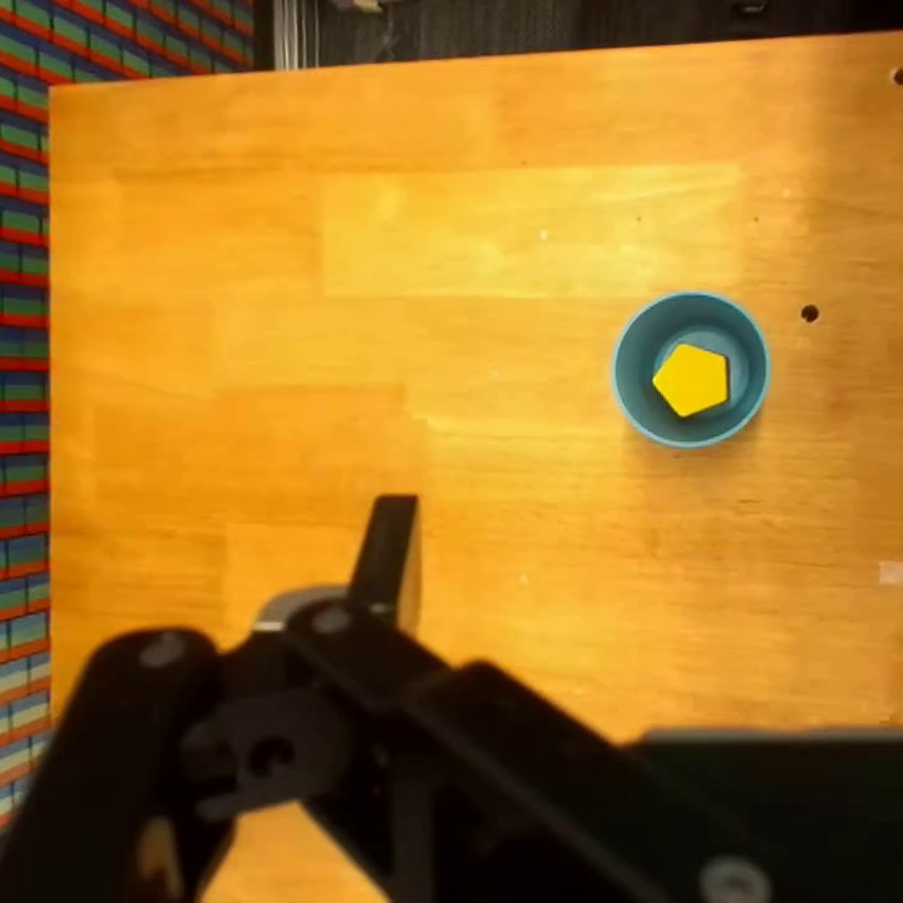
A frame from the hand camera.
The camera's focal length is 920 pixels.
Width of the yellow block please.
3.7 cm
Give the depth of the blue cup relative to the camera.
51.2 cm
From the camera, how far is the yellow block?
49.0 cm
